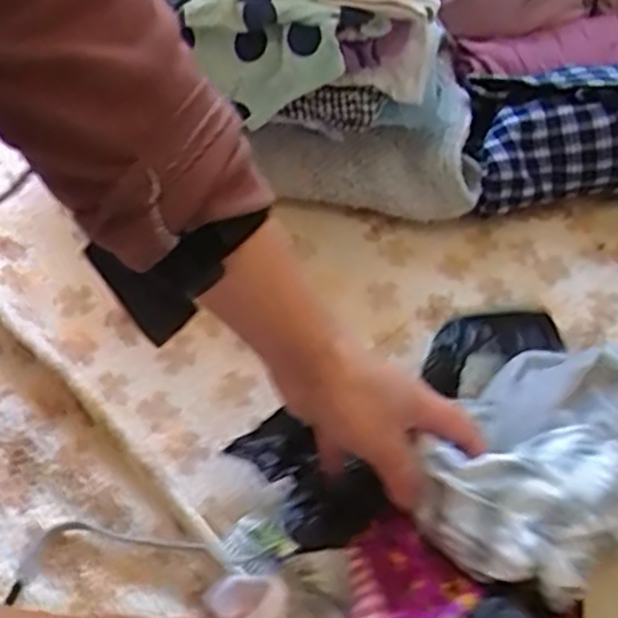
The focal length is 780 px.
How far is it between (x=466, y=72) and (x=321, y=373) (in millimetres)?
446

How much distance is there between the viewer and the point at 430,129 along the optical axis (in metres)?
0.69

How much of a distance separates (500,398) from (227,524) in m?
0.20

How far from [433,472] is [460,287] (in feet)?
0.82

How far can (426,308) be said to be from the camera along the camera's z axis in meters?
0.66

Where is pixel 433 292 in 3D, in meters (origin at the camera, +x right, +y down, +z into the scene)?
(0.106, -0.014, 0.664)

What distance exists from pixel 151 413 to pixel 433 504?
0.776 ft

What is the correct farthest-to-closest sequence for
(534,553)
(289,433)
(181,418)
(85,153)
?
(181,418), (289,433), (534,553), (85,153)

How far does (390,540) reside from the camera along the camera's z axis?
1.569 ft

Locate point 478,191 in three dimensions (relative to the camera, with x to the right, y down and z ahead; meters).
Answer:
(0.148, -0.103, 0.674)

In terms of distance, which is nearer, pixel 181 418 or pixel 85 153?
pixel 85 153

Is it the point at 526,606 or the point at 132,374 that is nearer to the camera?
the point at 526,606

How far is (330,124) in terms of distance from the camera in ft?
2.12

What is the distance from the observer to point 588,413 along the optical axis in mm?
526

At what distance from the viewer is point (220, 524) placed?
0.54 m

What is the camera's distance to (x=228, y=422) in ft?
1.94

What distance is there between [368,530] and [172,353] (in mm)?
228

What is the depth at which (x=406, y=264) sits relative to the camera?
683 mm

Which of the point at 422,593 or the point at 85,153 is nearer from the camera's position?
the point at 85,153

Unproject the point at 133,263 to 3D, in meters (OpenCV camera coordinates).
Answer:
(-0.088, -0.023, 0.389)

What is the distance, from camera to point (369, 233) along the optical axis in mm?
706

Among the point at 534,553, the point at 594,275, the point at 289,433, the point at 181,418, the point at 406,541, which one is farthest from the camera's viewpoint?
the point at 594,275

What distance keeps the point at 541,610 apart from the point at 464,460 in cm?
9.0
